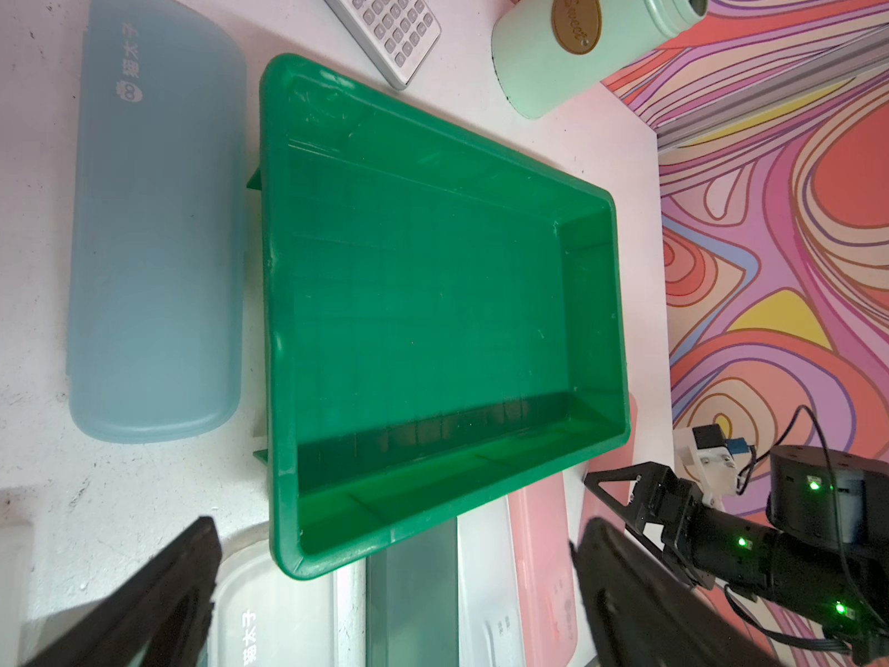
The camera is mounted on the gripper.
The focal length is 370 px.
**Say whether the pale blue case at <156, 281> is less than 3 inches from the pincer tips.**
No.

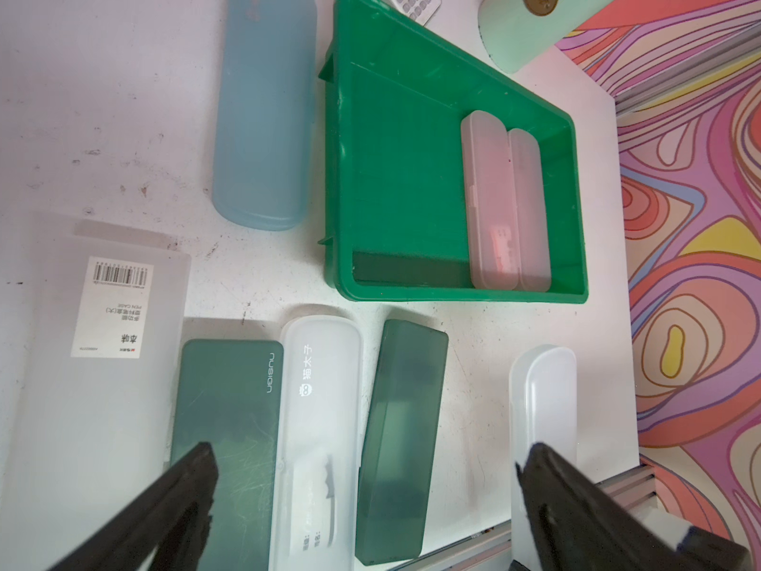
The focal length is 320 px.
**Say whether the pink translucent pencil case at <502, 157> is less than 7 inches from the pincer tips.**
No.

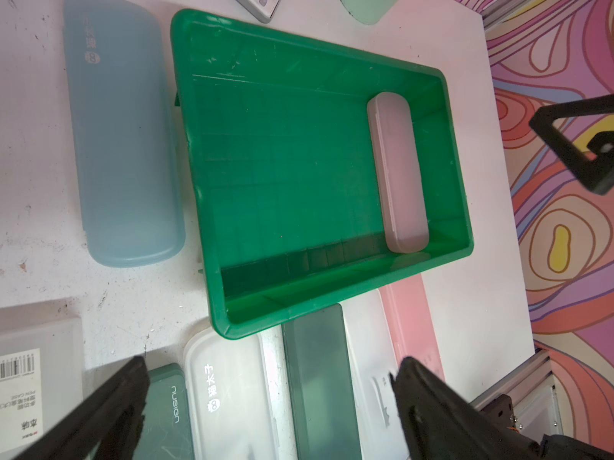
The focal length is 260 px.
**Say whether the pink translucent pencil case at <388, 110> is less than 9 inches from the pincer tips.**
No.

